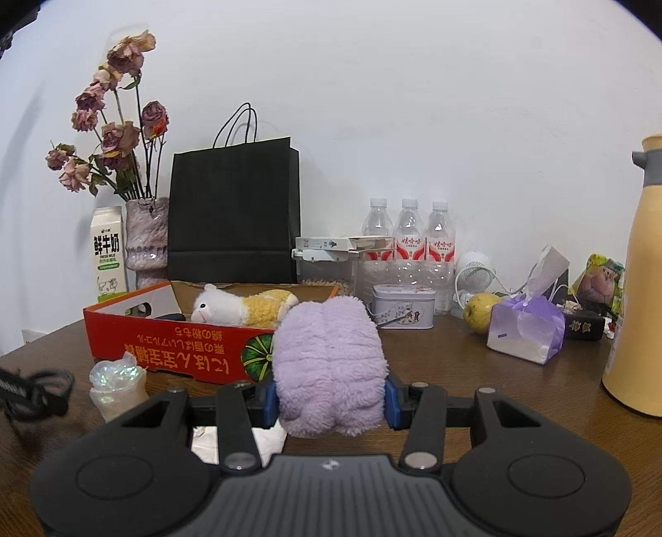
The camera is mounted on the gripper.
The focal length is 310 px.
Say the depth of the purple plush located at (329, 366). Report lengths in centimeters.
About 11.6 cm from the camera.
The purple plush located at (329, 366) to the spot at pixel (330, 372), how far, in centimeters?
~0.3 cm
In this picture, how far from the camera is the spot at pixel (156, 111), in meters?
Somewhere near 0.415 m.
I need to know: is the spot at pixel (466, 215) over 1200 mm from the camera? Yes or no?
No.
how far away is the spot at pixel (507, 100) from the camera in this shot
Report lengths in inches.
About 20.2 in from the camera.
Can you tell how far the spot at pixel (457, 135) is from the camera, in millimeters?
The depth is 549 mm.
